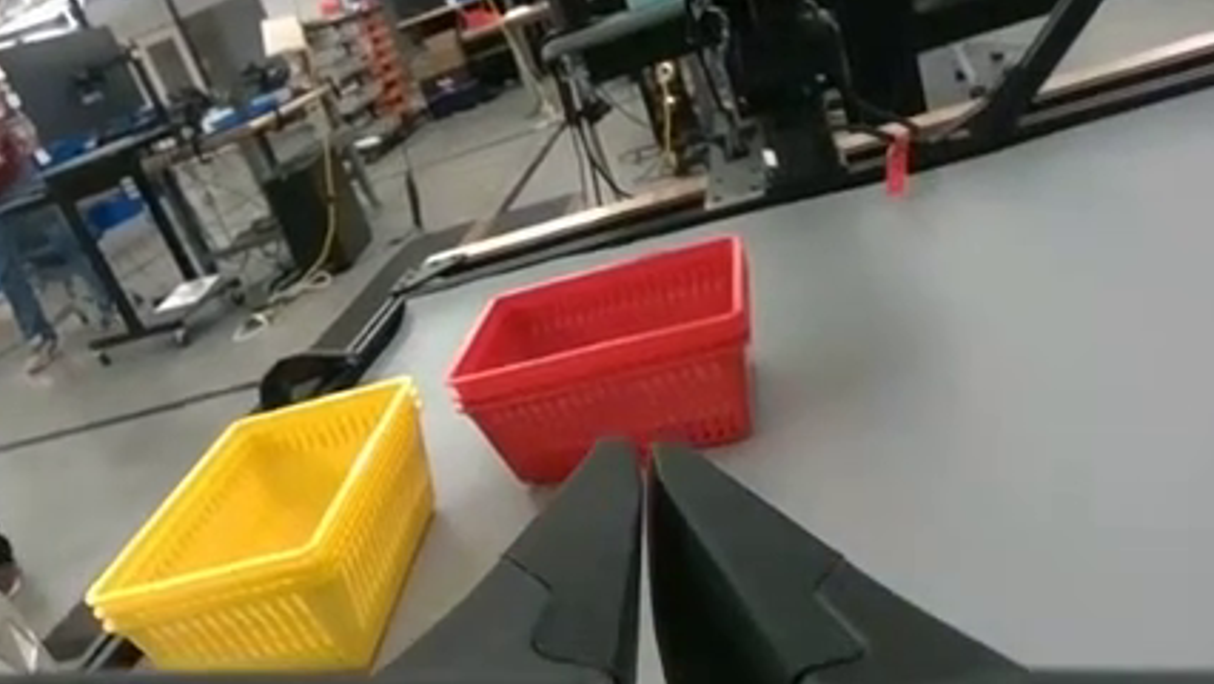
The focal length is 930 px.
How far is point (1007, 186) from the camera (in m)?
0.653
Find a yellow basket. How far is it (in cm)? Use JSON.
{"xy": [255, 579], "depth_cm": 40.0}
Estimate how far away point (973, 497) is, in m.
0.384
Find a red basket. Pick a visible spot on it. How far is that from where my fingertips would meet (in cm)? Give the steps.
Where the fingertips would meet: pixel (644, 481), depth ≈ 11.0 cm
Red basket: pixel (602, 354), depth ≈ 46.8 cm
Ahead = object depth - fingertip depth = 46.8 - 11.0 = 35.8 cm
Right of the fingertips ≈ 1.2 cm
Down from the fingertips ≈ -0.1 cm
Total distance = √(ahead² + right² + down²) = √(35.8² + 1.2² + (-0.1)²) = 35.8 cm
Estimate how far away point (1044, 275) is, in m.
0.521
